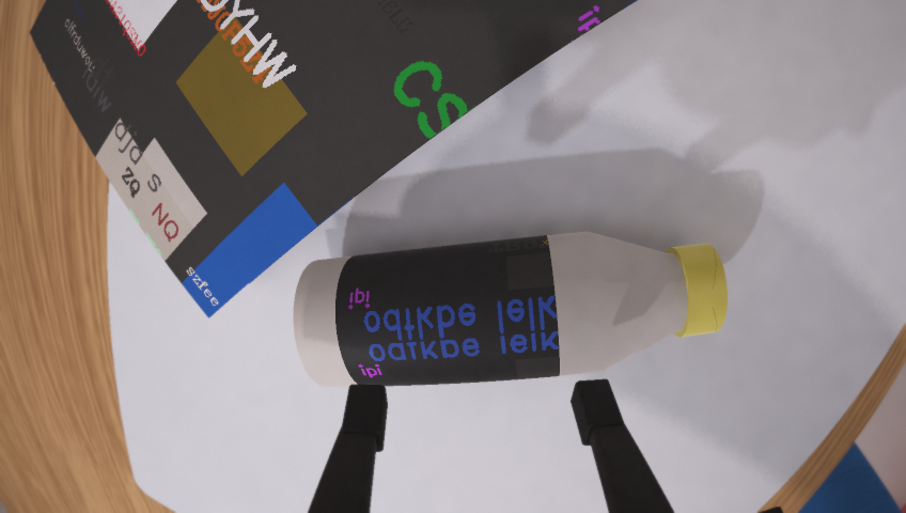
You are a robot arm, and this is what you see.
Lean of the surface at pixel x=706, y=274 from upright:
46°
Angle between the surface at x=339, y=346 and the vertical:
82°
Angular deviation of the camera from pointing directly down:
22°
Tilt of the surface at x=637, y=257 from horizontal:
71°
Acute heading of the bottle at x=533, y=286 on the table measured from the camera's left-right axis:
9°
